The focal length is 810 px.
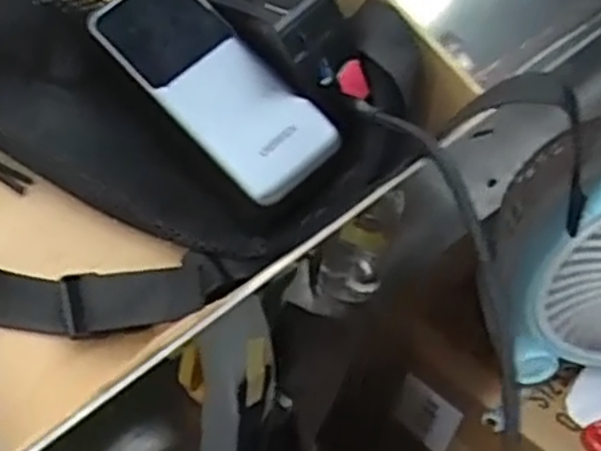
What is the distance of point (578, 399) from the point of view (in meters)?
0.758

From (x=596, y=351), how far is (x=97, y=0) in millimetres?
505

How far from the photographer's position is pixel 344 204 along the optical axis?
38.9 cm

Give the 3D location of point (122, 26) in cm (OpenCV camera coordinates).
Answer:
(-8.4, -9.4, 37.2)

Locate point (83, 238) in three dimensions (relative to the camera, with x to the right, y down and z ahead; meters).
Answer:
(-0.104, 0.006, 0.379)

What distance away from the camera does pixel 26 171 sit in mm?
375

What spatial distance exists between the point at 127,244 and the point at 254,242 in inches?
2.40

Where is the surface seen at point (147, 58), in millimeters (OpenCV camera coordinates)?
(-70, -77, 366)

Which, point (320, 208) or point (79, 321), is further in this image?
point (320, 208)

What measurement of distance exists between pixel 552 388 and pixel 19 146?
1.770 feet

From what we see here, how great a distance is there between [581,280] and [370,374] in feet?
0.808

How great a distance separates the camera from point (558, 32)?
1.983ft

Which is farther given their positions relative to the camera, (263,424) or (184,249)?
(263,424)

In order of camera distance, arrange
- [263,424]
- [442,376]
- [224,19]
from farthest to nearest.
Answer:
[442,376] → [263,424] → [224,19]

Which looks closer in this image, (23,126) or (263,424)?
(23,126)

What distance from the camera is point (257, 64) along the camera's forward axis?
375 mm

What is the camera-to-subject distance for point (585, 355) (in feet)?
2.356

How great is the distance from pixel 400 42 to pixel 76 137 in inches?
6.28

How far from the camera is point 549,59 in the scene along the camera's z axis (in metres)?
0.584

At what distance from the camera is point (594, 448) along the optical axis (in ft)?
2.298

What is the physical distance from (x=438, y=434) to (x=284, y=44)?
1.773 ft

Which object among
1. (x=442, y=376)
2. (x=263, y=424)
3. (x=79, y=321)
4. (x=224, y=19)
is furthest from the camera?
(x=442, y=376)

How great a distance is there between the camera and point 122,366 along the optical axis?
35.2 cm
